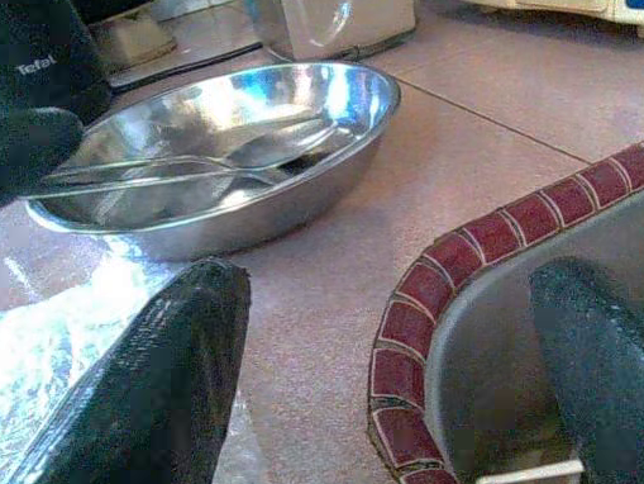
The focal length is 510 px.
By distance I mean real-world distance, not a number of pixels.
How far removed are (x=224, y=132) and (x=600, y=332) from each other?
267mm

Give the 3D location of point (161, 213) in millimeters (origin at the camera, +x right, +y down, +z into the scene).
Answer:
(-80, -14, 255)

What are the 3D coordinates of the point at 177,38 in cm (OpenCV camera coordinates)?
(-18.1, -25.5, 64.3)

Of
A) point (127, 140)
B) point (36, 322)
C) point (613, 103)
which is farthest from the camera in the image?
point (127, 140)

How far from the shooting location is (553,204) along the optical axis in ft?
0.656

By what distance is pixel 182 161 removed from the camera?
277 mm

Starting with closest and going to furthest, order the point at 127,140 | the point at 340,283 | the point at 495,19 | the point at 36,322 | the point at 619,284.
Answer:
the point at 619,284 → the point at 340,283 → the point at 36,322 → the point at 127,140 → the point at 495,19

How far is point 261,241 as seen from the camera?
21.5cm

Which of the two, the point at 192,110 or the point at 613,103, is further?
the point at 192,110

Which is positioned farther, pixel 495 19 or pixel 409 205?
pixel 495 19

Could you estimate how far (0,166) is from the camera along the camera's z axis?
16.3 centimetres

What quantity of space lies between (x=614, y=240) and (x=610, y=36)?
189 millimetres

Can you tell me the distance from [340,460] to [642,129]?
0.204 m

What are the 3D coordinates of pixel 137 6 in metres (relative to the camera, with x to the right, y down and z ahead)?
(-0.204, -0.259, 0.567)

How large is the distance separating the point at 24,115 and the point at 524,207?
0.598ft

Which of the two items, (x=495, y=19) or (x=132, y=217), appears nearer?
(x=132, y=217)

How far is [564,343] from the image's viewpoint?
8.6 centimetres

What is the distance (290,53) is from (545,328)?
353 mm

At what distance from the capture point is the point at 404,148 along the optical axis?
26.1 centimetres

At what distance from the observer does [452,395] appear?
0.168 meters

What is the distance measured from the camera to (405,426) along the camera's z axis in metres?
0.135

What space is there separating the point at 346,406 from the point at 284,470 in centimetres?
2.4

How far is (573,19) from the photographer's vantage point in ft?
1.191
